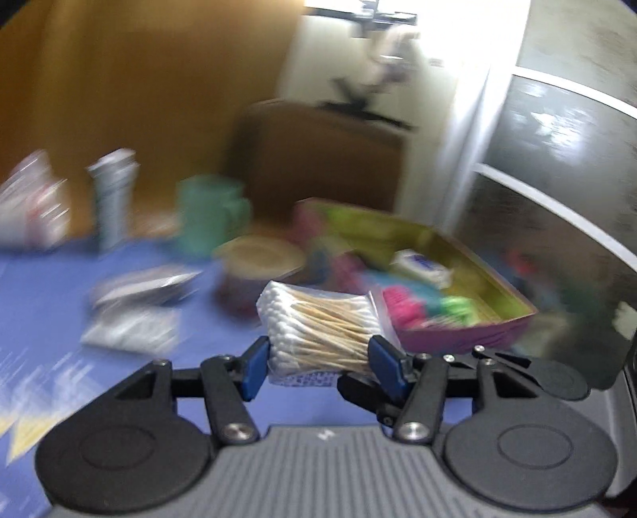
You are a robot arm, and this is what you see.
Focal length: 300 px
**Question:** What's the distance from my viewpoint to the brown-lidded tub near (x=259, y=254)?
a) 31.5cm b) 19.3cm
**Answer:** a) 31.5cm

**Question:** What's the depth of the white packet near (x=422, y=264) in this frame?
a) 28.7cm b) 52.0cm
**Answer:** b) 52.0cm

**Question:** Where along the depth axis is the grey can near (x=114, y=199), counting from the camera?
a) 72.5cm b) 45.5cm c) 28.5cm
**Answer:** c) 28.5cm

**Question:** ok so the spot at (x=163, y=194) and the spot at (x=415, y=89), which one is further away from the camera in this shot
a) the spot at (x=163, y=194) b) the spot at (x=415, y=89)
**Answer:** b) the spot at (x=415, y=89)

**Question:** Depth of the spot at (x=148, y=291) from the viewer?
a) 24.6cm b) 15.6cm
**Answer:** a) 24.6cm

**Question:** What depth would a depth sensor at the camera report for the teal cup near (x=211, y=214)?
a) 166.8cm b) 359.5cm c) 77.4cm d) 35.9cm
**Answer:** d) 35.9cm

